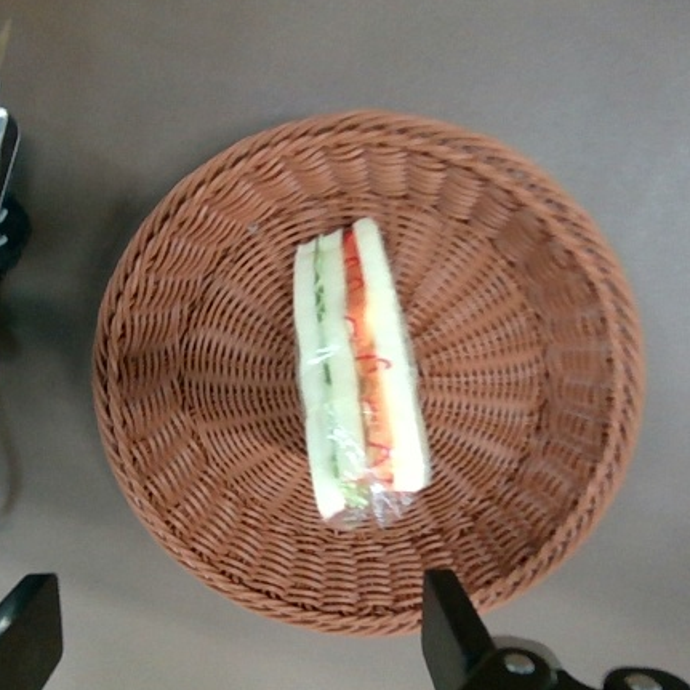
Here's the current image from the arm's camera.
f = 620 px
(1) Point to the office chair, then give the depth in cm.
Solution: no office chair in this image
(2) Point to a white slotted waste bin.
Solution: not in the image
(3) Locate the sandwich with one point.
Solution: (354, 370)
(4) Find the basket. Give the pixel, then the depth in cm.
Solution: (189, 465), 38.6cm
